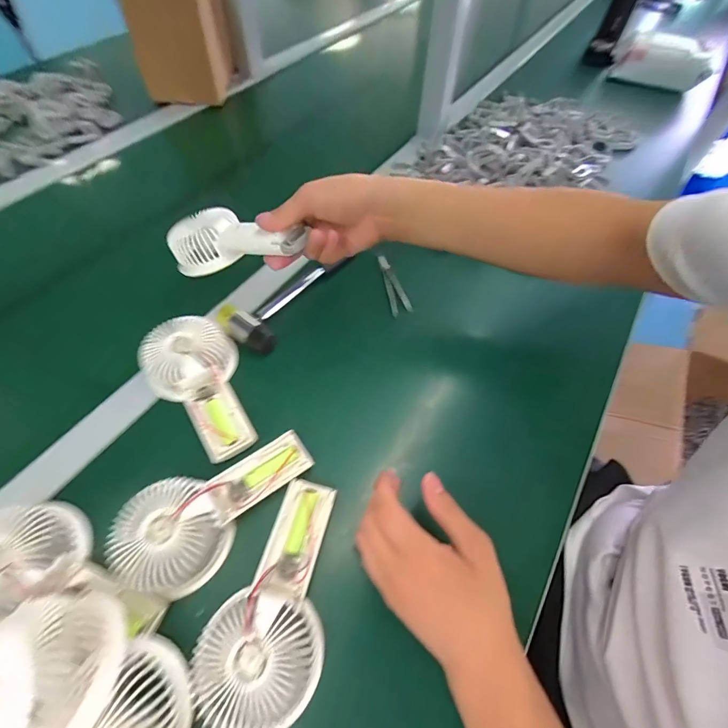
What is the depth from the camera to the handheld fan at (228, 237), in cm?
40.2
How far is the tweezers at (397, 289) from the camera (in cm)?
47.2
